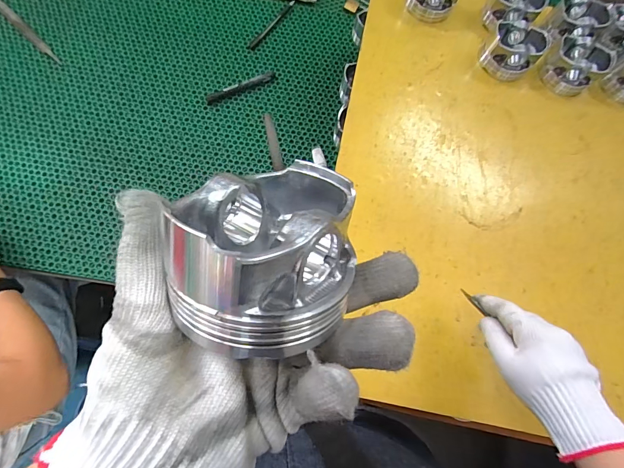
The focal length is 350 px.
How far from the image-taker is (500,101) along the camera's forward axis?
0.528m

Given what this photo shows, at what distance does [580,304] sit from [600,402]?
0.198 metres

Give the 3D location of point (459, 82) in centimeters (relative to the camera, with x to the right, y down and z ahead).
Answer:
(22.4, -22.9, 52.9)

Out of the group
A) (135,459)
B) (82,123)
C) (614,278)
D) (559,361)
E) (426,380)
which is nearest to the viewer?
(135,459)

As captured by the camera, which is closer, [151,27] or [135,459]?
[135,459]

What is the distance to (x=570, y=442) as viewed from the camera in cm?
28.2

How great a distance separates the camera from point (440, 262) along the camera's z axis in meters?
0.458

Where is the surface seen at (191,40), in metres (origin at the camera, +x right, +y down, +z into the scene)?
(-0.246, -0.396, 0.712)

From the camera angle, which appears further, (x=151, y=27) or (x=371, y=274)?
(x=151, y=27)

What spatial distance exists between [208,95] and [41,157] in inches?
12.67

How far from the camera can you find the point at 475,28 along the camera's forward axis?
21.78 inches

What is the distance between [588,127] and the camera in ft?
1.737

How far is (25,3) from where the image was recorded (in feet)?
2.310

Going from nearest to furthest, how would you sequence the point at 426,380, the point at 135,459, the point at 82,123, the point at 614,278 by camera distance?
the point at 135,459, the point at 426,380, the point at 614,278, the point at 82,123

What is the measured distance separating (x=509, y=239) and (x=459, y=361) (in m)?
0.180

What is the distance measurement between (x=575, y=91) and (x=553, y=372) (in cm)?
44.9

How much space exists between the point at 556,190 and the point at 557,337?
10.51 inches

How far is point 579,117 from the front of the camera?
532mm

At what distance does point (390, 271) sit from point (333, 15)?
0.752 metres

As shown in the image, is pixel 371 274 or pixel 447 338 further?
pixel 447 338

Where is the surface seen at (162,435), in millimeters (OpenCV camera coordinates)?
(-58, 78, 136)

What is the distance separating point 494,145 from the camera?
506mm

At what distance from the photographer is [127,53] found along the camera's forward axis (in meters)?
0.696
